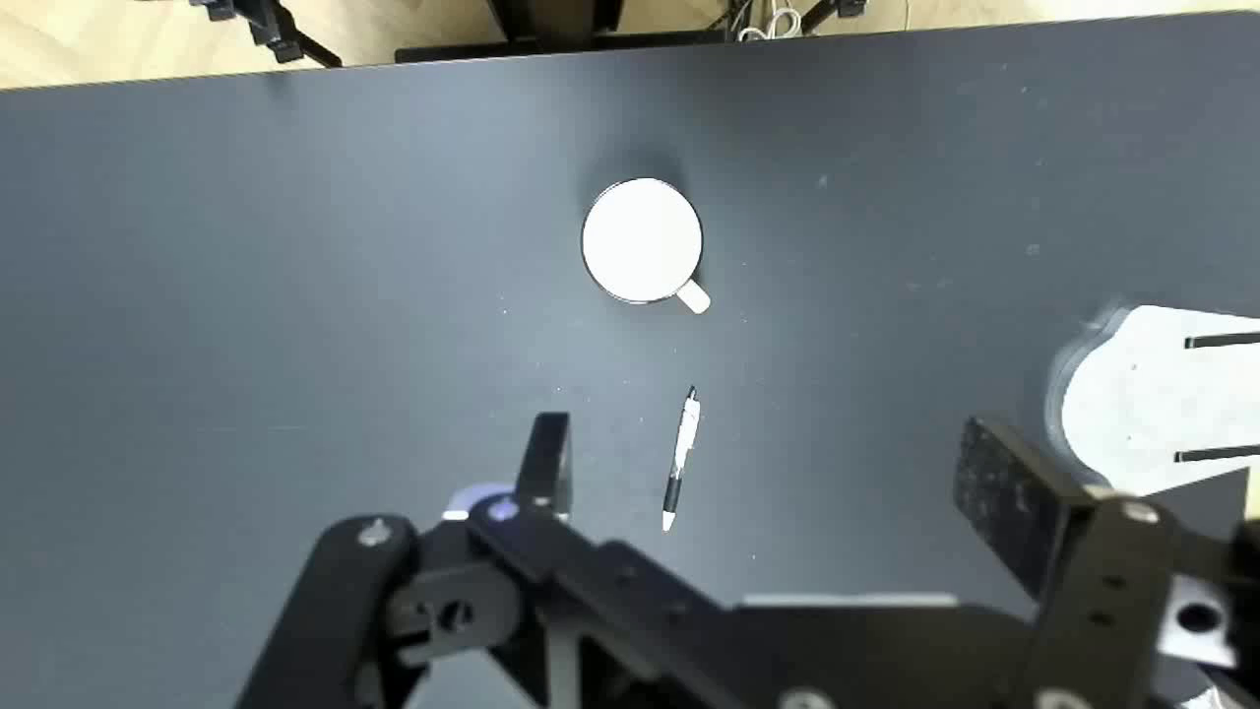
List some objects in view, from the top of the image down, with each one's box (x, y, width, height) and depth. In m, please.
- white mug: [582, 178, 129, 135], 0.590 m
- white plastic object: [1061, 305, 199, 190], 0.687 m
- white pen: [662, 386, 38, 146], 0.674 m

